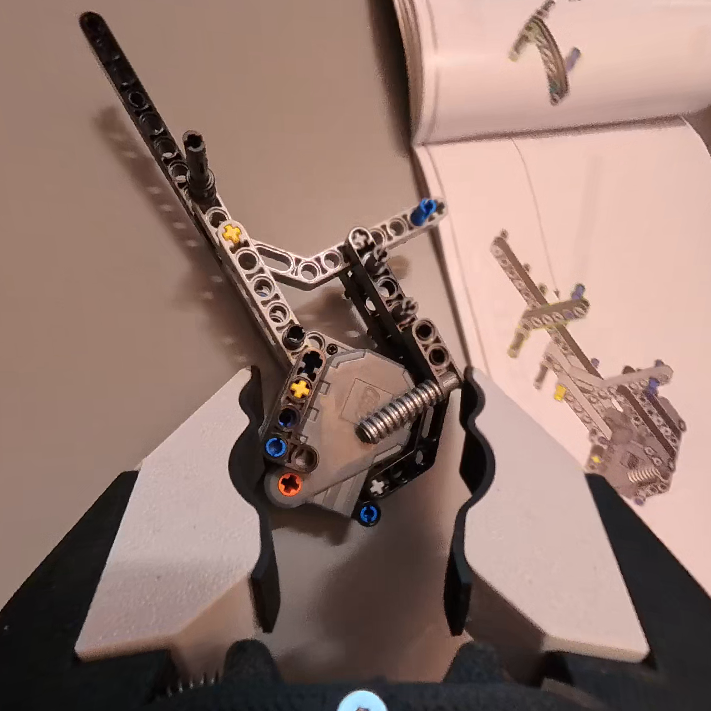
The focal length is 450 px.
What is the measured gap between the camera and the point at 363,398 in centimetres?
12.6

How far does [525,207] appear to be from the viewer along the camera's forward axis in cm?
18.7

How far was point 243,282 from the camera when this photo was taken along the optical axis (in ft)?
0.43

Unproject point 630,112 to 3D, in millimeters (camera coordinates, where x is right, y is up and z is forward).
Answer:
(113, 98, 196)

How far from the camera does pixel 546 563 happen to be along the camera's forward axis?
6.8 centimetres

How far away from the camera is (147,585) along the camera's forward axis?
0.07m

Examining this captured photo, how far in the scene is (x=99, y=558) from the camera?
2.71 inches

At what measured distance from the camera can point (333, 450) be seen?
4.76 inches

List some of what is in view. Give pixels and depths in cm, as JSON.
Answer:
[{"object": "long black beam", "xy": [129, 96], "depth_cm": 14.9}, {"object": "open instruction booklet", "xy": [579, 396], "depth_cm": 17.0}]

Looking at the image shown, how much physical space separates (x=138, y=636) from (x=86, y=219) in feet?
0.49

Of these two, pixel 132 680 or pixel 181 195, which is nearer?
pixel 132 680

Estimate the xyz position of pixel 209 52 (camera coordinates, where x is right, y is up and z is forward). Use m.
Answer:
(-0.056, 0.114, 0.189)

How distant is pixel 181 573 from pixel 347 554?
0.09 metres

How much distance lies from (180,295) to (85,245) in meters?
0.04

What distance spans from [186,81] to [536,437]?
0.594 feet

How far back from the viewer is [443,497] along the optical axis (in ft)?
0.50
